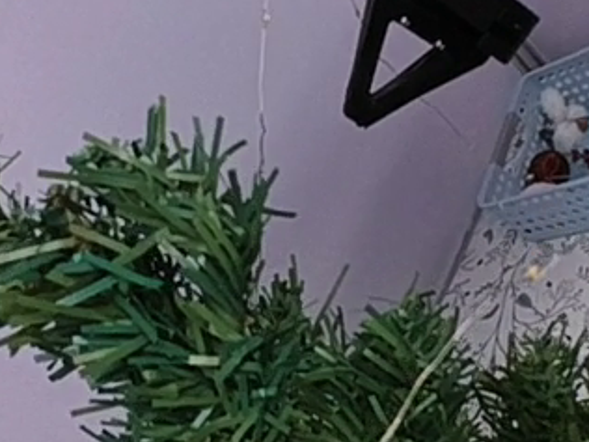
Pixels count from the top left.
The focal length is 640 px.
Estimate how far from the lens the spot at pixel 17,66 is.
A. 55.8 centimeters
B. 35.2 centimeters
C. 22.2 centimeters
A
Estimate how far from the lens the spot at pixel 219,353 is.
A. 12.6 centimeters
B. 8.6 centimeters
A
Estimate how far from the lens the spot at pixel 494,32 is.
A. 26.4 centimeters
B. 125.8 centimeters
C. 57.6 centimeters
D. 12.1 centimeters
A
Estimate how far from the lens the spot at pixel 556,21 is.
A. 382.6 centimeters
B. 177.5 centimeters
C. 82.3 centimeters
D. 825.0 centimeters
C
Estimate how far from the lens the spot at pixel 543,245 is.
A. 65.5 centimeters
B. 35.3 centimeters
A
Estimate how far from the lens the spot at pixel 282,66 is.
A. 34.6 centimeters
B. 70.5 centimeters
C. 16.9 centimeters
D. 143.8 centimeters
B
